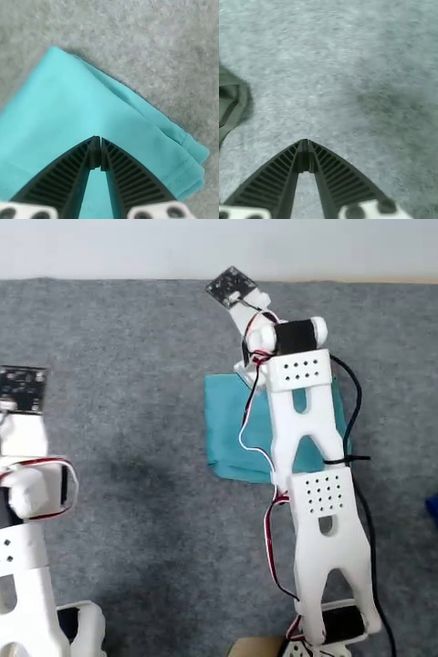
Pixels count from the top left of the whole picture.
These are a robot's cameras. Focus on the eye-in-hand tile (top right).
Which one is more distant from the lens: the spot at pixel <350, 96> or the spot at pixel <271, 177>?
The spot at pixel <350, 96>

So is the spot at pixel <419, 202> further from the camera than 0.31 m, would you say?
No

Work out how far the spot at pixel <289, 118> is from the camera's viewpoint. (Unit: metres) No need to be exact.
Approx. 0.24 m

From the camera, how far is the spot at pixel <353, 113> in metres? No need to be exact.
Approx. 0.24 m

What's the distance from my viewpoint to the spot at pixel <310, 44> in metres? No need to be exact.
Approx. 0.25 m

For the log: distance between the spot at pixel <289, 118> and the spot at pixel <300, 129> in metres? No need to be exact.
Approx. 0.02 m

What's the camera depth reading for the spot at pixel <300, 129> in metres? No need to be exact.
Approx. 0.24 m

